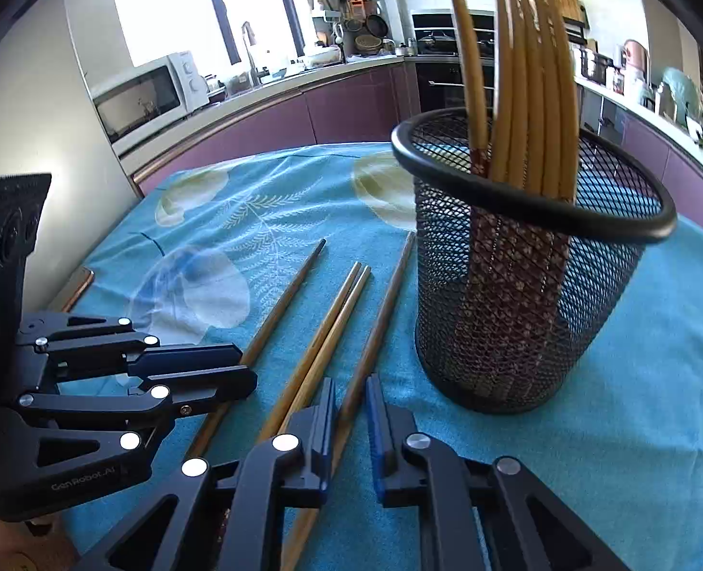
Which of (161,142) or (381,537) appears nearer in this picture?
(381,537)

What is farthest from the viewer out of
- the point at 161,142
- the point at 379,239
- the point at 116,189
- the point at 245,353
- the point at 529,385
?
the point at 161,142

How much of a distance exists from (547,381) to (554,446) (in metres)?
0.03

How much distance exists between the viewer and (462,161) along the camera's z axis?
101 mm

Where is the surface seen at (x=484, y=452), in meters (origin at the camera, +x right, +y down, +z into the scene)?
(0.054, 0.065, 0.095)

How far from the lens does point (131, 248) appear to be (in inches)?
11.36

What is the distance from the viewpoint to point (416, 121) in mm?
87

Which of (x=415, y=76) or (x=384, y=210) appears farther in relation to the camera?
(x=415, y=76)

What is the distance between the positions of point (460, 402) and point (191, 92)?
1.08m

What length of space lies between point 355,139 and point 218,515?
157.6cm

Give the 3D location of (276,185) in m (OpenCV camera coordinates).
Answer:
(-0.074, -0.101, 0.278)

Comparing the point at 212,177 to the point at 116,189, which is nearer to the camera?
the point at 212,177

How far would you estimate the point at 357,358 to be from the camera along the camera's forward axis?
0.14 m

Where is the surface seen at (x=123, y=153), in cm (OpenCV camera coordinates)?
(-65.0, -40.2, 59.8)

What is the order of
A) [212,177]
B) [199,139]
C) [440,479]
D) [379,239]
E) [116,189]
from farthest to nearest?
[199,139], [116,189], [212,177], [379,239], [440,479]

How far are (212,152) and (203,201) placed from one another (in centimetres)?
48.9

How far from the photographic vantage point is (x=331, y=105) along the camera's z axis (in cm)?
113.6

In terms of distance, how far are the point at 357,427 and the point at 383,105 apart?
2.02 m

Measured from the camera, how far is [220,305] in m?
0.18

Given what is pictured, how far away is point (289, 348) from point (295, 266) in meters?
0.07

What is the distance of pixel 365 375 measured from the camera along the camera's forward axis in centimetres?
12.9

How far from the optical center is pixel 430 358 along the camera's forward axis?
11.9 centimetres

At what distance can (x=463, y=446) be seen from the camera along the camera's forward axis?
0.326 feet
